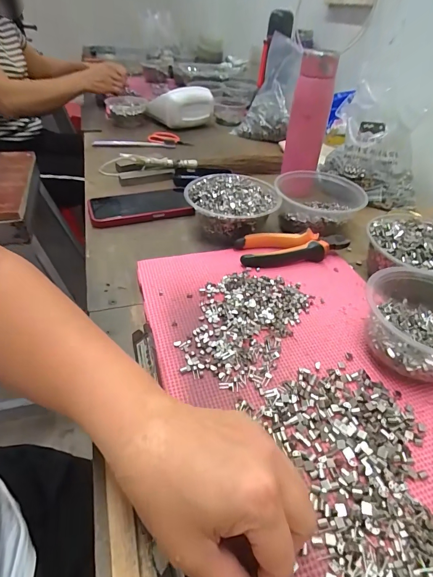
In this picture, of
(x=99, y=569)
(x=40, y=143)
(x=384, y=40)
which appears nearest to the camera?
(x=99, y=569)

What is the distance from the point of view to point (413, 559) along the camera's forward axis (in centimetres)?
20.4

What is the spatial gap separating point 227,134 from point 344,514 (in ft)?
2.871

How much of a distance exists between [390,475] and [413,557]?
4.8 centimetres

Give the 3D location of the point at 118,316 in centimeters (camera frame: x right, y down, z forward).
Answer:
(-10.9, 3.1, 36.8)

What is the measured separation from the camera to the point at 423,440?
26.5 cm

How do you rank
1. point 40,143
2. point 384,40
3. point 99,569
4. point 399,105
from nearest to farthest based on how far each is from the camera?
1. point 99,569
2. point 384,40
3. point 399,105
4. point 40,143

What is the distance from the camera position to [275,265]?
0.423 m

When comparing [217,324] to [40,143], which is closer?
[217,324]

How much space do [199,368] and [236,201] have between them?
0.804 feet

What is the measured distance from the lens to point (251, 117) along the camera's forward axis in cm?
85.7

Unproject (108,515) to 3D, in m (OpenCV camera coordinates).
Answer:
(-0.074, 0.156, 0.227)

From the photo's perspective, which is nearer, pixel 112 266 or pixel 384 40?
pixel 112 266

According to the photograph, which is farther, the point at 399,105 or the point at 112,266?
the point at 399,105

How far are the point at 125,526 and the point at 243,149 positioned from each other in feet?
2.830

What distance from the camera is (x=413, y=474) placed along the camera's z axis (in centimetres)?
24.4

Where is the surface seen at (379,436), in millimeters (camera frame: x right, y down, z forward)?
(129, 117, 261)

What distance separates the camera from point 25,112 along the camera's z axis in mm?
886

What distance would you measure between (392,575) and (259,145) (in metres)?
0.866

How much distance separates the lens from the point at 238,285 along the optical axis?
0.389 metres

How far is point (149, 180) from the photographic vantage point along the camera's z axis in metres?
0.628

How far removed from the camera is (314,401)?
28.3cm

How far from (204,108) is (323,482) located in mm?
892
